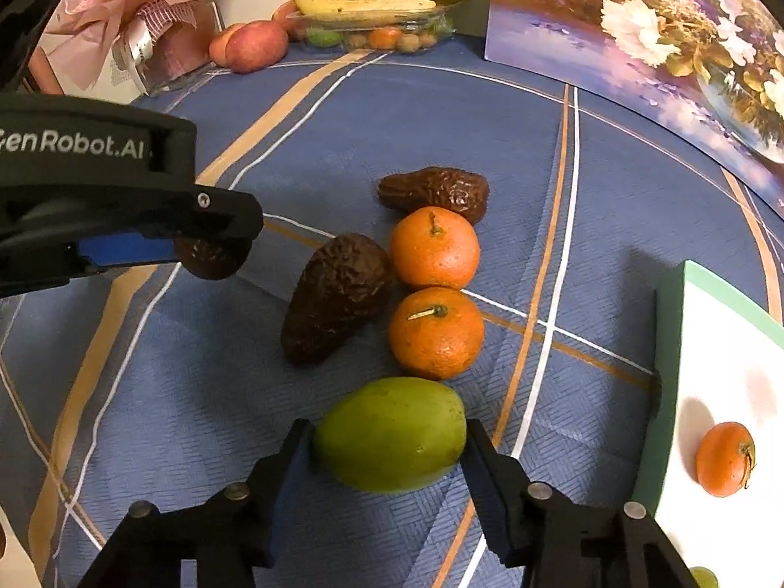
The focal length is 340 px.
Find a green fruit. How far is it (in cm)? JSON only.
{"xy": [396, 435], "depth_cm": 9.6}
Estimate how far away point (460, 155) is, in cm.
18.5
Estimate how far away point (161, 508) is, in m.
0.120
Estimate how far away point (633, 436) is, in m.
0.118
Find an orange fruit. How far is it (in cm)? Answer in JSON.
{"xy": [436, 330], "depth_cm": 11.7}
